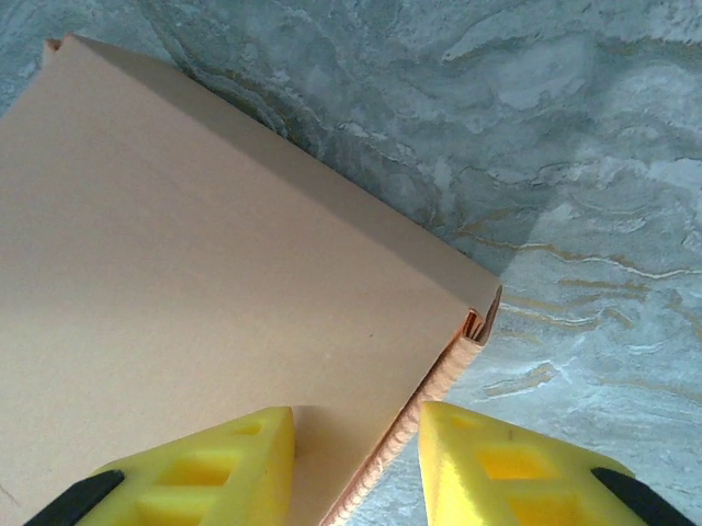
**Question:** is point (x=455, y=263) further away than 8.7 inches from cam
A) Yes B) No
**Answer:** B)

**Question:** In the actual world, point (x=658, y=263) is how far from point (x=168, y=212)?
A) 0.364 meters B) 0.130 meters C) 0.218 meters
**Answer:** B)

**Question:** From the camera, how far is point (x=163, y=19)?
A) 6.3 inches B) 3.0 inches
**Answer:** A)

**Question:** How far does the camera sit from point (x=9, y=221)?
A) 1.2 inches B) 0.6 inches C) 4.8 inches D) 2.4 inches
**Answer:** C)

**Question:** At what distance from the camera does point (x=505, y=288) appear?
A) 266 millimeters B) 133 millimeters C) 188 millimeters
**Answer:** B)

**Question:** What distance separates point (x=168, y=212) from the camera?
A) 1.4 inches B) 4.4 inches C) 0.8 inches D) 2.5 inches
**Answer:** B)

